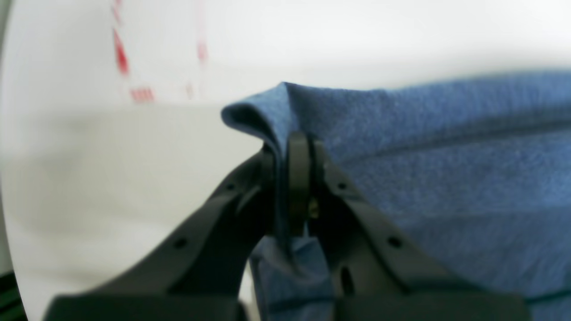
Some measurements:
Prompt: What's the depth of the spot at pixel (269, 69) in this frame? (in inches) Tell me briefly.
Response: The z-distance from the camera to the spot at pixel (269, 69) is 8.4 in.

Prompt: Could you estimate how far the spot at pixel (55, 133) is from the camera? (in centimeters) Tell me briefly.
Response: The camera sees the spot at pixel (55, 133) at a depth of 24.1 cm.

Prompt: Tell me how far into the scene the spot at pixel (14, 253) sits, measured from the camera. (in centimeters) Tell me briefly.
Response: In camera coordinates, the spot at pixel (14, 253) has a depth of 24.2 cm.

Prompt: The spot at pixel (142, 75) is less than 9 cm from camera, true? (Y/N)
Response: N.

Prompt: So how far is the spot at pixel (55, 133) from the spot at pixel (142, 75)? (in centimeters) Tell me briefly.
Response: The spot at pixel (55, 133) and the spot at pixel (142, 75) are 11.1 cm apart.

